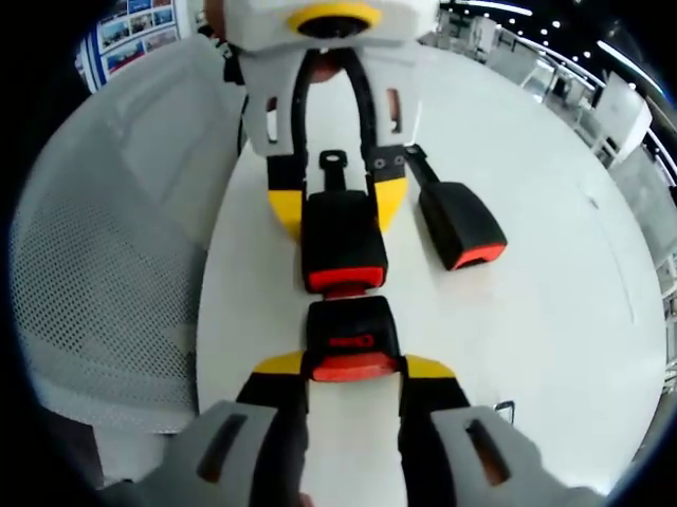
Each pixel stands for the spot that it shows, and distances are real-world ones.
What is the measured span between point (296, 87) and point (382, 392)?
18.4cm

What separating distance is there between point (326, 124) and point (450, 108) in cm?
24.3

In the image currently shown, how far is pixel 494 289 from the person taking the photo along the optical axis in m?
0.150

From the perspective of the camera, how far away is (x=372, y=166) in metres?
0.124

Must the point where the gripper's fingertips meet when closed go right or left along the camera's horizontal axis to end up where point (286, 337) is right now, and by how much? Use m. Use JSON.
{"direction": "left", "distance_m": 0.043}

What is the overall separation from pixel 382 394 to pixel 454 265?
0.099 m

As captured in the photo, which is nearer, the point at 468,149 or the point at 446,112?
the point at 468,149

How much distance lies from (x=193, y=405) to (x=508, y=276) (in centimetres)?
27.3

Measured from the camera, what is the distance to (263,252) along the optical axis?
0.165 meters

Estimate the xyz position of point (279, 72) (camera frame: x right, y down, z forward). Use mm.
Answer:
(-34, -95, 80)

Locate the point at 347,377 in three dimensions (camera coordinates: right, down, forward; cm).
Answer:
(0.1, 6.2, 10.6)

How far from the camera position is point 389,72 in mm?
85

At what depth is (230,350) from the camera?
12.9cm

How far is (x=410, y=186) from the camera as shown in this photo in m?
0.199

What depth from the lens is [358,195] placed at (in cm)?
16.0

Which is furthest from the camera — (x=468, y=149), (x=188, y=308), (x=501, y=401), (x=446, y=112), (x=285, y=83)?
(x=446, y=112)

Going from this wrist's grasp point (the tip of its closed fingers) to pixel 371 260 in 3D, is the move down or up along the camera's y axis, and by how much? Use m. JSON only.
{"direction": "up", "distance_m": 0.061}

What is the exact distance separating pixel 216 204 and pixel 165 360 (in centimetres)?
17.4

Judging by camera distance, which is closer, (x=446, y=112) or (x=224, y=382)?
(x=224, y=382)

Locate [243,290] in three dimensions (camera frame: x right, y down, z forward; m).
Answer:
(-0.074, 0.023, 0.150)

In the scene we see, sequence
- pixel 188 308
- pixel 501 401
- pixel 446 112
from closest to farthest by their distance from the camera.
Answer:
pixel 501 401, pixel 188 308, pixel 446 112

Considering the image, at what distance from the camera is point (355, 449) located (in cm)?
10.1

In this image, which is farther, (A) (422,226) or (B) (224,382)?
(A) (422,226)

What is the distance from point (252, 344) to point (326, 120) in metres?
0.278

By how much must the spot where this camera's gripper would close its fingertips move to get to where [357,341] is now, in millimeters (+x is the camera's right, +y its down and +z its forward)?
(2, -19, -15)

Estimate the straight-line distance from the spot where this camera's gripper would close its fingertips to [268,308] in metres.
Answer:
0.066

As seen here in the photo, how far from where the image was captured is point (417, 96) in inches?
3.77
